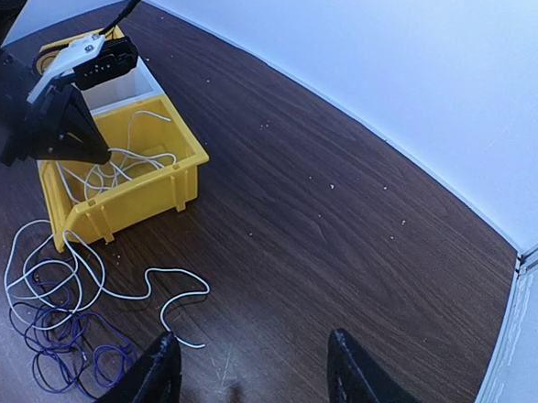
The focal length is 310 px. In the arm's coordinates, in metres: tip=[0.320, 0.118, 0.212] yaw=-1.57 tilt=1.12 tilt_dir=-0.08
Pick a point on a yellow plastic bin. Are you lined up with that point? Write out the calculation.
Yellow plastic bin: at (154, 191)
Where the gripper would land if it went straight down: (219, 381)
Offset right in the image ≈ -0.075 m
Offset up in the image ≈ 0.169 m
Image right, in the arm's axes = (cos(yaw), sin(yaw)) = (cos(-1.57), sin(-1.57)) = (0.001, -1.000)
Image up, in the arm's axes = (-sin(yaw), cos(yaw)) = (1.000, 0.001)
Move = offset right * image right + offset up * image up = -0.075 * (0.001, -1.000) + 0.169 * (1.000, 0.001) = (0.169, 0.075) m
Target = tip + move = (0.320, 0.118) + (0.169, 0.075) = (0.489, 0.193) m
Distance to move = sqrt(0.169^2 + 0.075^2) = 0.185 m
Lined up (within 0.02 m)? 0.185 >= 0.02, so no
